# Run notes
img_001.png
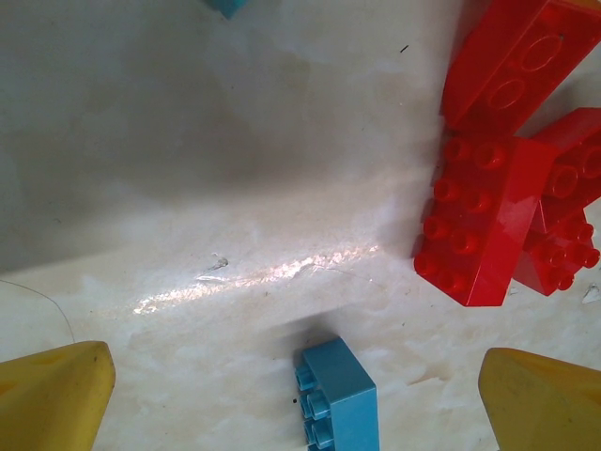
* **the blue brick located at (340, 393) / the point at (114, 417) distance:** 3.5 in
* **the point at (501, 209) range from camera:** 5.1 in
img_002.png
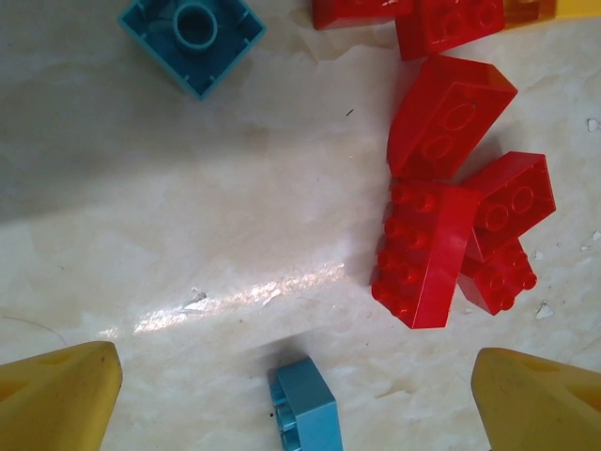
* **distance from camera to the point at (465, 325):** 8.5 in
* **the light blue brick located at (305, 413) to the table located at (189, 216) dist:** 3.8 in
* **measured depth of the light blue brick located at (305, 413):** 6.1 in
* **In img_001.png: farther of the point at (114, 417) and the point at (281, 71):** the point at (114, 417)
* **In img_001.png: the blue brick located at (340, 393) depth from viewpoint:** 5.4 in
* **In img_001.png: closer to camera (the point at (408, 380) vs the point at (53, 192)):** the point at (53, 192)
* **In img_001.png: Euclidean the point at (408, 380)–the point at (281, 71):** 6.3 in
